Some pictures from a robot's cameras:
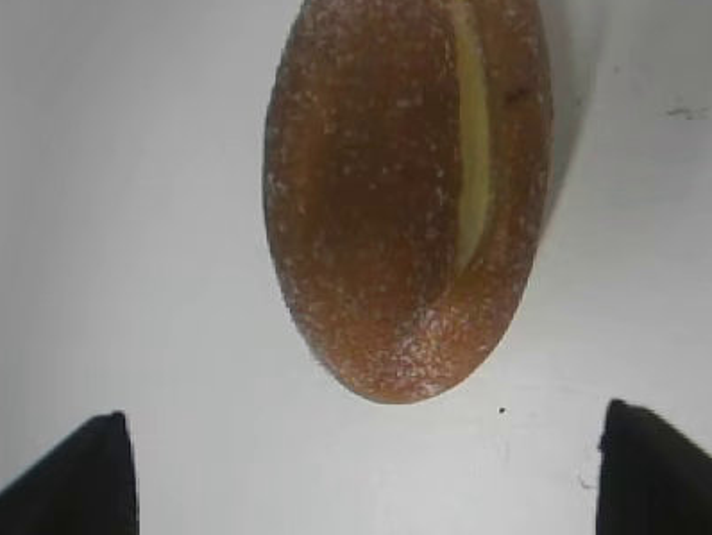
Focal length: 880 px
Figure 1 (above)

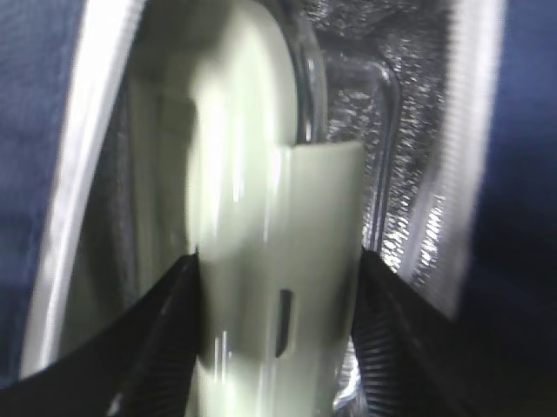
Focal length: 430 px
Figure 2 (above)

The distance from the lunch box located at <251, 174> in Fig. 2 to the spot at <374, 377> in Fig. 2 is 56 mm.
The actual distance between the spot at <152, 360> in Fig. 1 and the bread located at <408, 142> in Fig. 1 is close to 124 mm.
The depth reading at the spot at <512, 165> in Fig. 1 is 176 mm.
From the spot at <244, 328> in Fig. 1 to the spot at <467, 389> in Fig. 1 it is 66 mm.
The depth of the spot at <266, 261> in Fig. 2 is 90 mm.
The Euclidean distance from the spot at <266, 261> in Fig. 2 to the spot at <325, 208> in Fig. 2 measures 17 mm.
